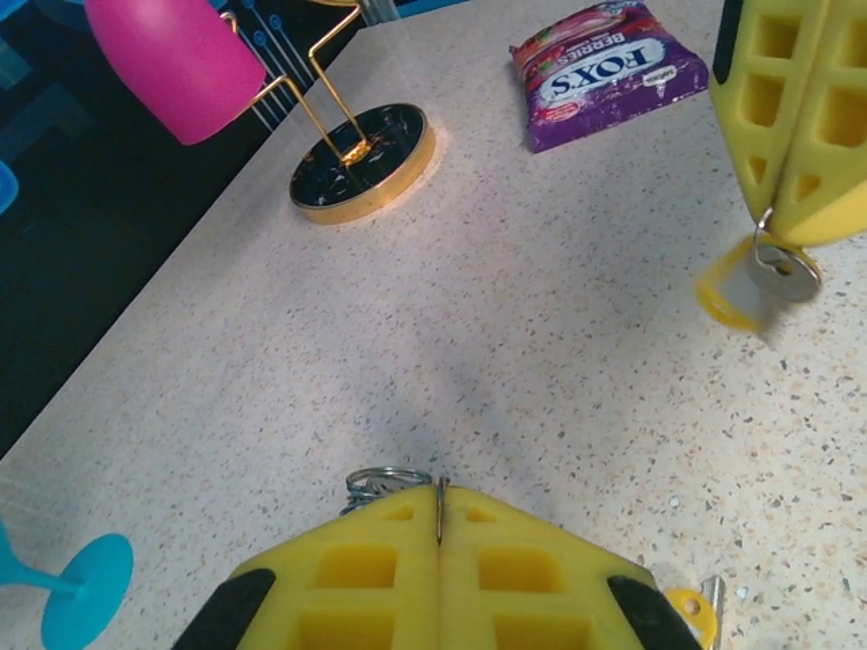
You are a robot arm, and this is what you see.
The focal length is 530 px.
L/R of the yellow-tagged key at pixel <783, 271> w.r.t. gripper ... right
the yellow-tagged key at pixel <783, 271> offset from the jaw tips along pointing direction ... 1.8 inches
